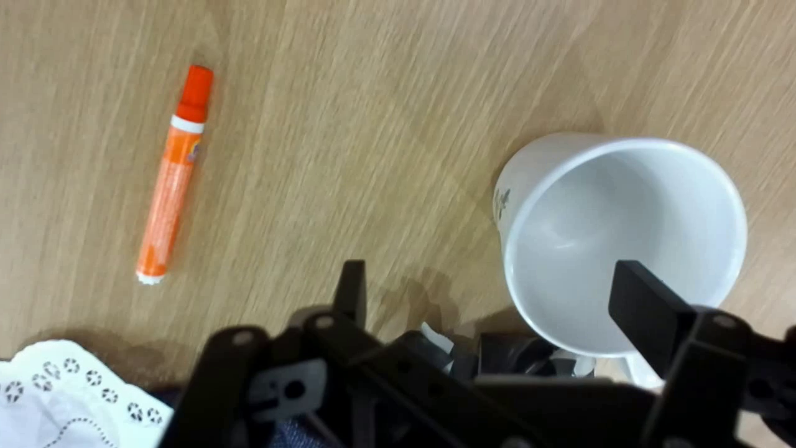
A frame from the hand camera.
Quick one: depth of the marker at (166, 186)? 24.8 cm
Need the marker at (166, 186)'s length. 12.9 cm
